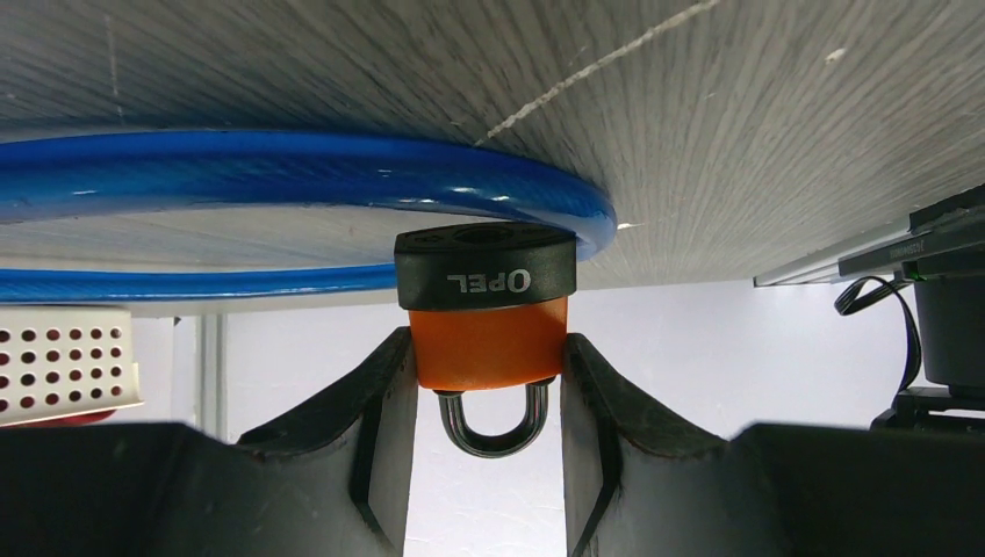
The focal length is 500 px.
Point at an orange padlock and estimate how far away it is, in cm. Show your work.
Location: (488, 340)
Edge pixels: (412, 340), (563, 340)
Apparent size = 563 - 412 = 151 px
Real size ≈ 3.9 cm
Distance from the camera = focal length × real size / apparent size = 500 × 3.9 / 151 = 12.9 cm
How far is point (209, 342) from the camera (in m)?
0.736
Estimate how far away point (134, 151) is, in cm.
7.4
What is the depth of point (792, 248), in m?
0.270
